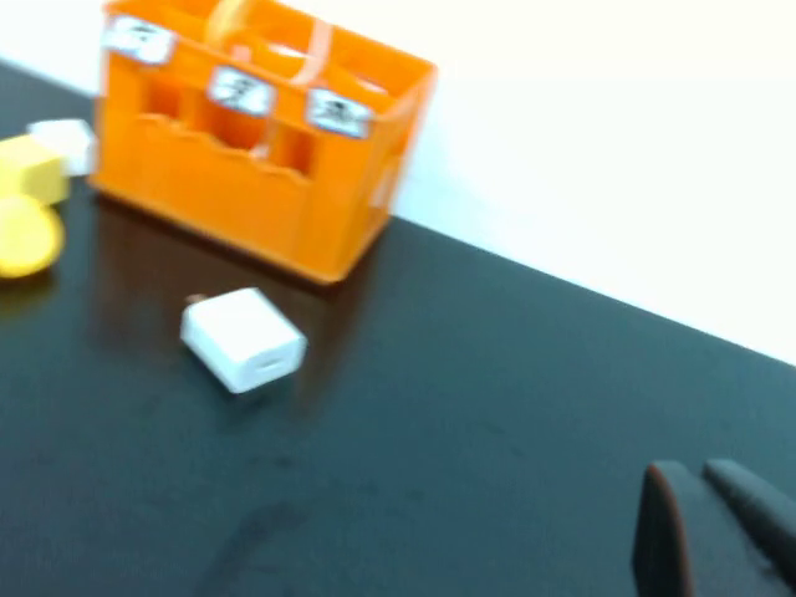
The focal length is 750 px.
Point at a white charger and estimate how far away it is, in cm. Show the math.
Location: (246, 342)
Edge pixels: (205, 298), (280, 377)
Size in pixels = sqrt((280 - 205)^2 + (377 - 298)^2) = 109 px
Physical size ≈ 6.4 cm
Depth = focal length * physical size / size in pixels = 750 * 6.4 / 109 = 44.0 cm
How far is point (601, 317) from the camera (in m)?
0.61
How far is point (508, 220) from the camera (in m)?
0.64
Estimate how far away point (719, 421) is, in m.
0.54
